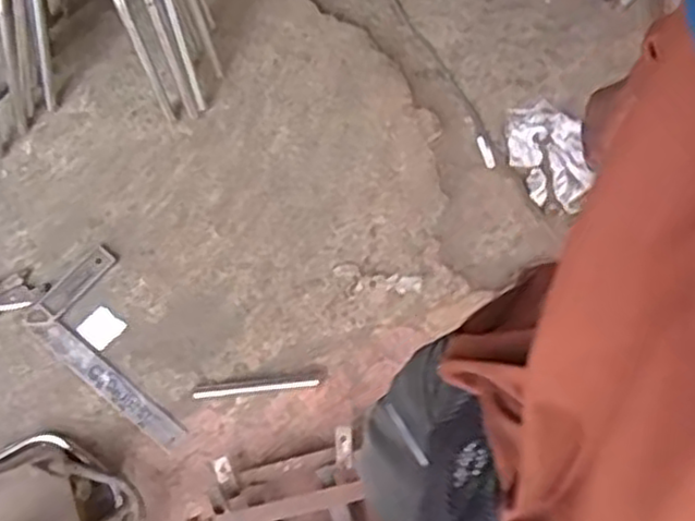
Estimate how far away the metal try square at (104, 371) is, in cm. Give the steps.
Endpoints: (48, 288), (186, 435)
True size ~ 34.2 cm
Size in the image = sqrt((186 - 48)**2 + (435 - 288)**2) = 202 px
Focal length ~ 770 px
Distance = focal length * true size / size in the image = 770 * 34.2 / 202 = 130.4 cm
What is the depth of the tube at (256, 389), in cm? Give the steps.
Endpoints: (192, 393), (321, 380)
True size ~ 22.0 cm
Size in the image = sqrt((321 - 192)**2 + (393 - 380)**2) = 130 px
Distance = focal length * true size / size in the image = 770 * 22.0 / 130 = 130.3 cm
